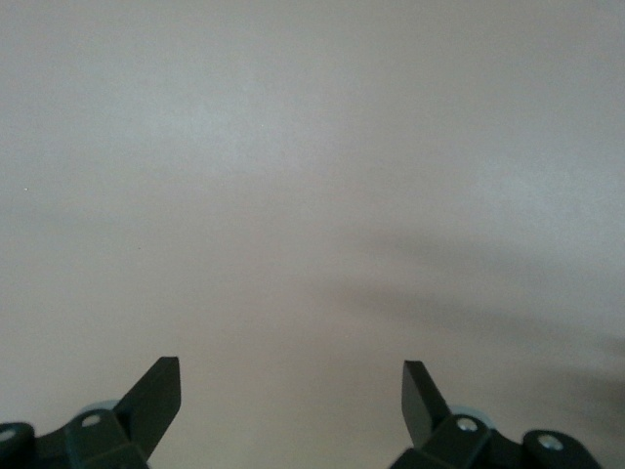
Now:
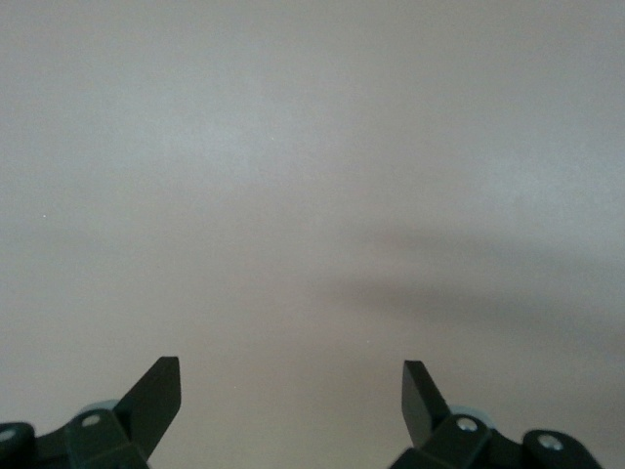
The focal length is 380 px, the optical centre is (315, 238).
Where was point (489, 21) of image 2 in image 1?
[488, 21]
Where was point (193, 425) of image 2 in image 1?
hidden
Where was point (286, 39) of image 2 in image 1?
[282, 25]
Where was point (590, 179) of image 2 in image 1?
[578, 187]
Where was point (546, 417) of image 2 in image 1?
[518, 422]
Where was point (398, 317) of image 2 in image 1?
[378, 313]
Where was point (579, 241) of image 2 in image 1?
[563, 249]
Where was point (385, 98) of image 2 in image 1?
[378, 91]
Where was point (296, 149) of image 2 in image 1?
[285, 138]
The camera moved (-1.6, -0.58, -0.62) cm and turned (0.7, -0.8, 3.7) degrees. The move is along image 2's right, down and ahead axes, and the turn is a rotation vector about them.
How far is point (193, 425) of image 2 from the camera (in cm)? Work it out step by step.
In image 1: hidden, so can't triangulate
Depth ≈ 63.6 cm
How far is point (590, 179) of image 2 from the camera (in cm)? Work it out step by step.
In image 1: (578, 187)
Lens distortion: small
Without the rotation = (578, 187) rotated by (-0.7, 0.8, -3.7) degrees = (582, 174)
Shift in x = 582 - 590 = -8 px, too small to triangulate
Depth ≈ 55.0 cm
